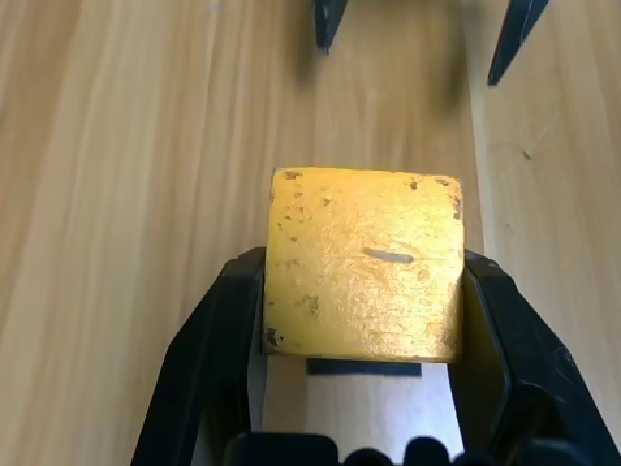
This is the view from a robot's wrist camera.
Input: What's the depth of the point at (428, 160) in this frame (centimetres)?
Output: 25.2 centimeters
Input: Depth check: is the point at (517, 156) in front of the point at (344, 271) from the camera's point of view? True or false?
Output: False
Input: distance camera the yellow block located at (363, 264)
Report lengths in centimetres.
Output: 10.2 centimeters
